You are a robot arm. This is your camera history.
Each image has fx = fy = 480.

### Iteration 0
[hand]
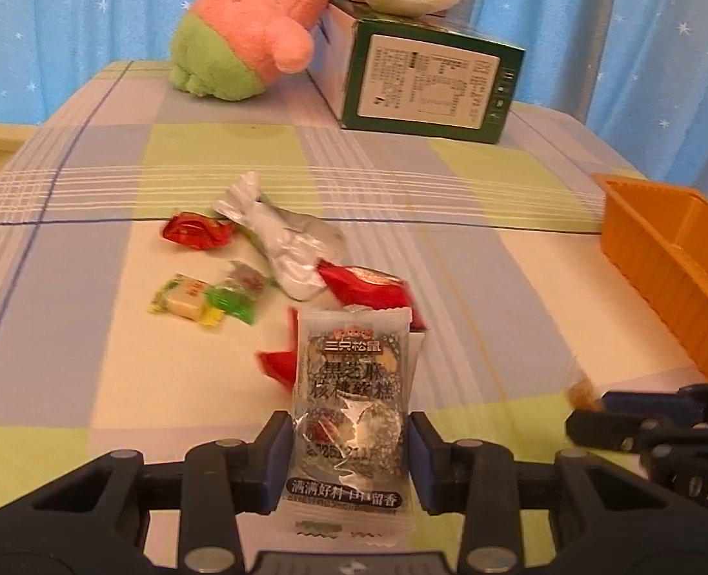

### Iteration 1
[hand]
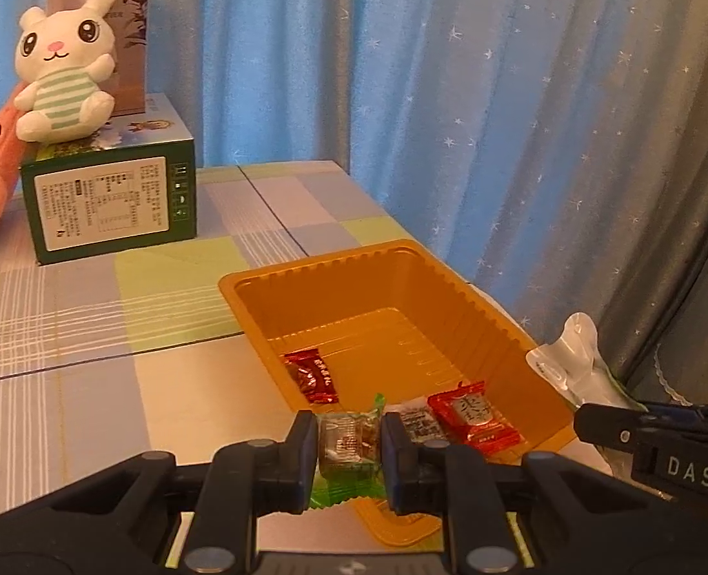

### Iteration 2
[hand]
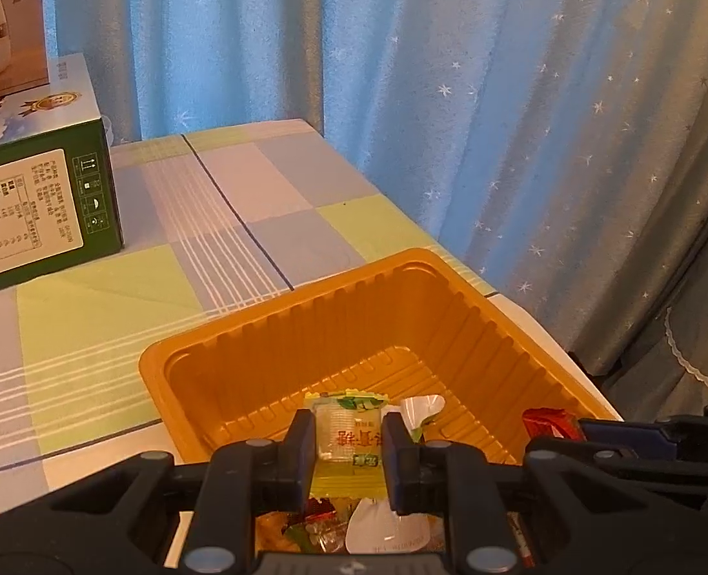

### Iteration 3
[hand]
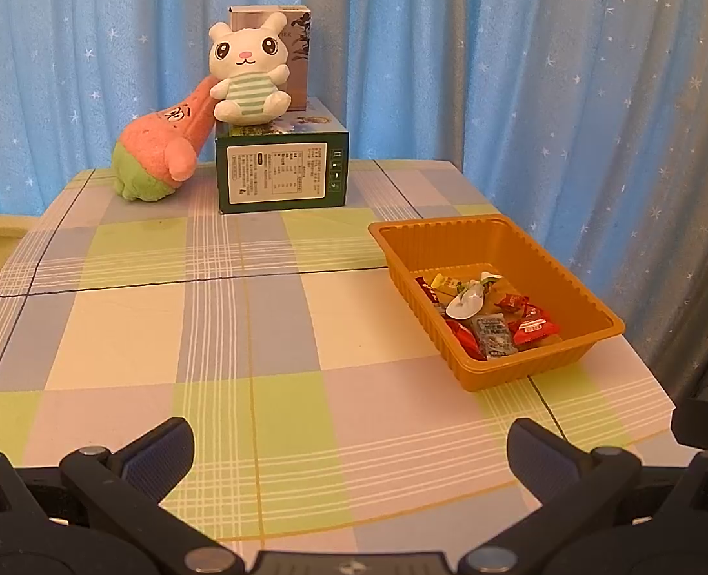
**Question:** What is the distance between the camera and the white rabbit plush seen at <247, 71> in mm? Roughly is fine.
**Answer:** 665

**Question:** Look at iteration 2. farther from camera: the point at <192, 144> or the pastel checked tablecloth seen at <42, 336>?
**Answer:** point at <192, 144>

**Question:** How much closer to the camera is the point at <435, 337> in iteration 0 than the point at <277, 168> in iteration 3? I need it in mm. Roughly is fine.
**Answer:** 422

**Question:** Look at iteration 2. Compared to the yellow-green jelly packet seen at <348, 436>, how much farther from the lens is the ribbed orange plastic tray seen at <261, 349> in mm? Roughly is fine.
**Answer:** 141

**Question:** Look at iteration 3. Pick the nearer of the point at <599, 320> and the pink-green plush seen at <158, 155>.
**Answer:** point at <599, 320>

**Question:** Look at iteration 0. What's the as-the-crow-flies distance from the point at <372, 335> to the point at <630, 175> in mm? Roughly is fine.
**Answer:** 632

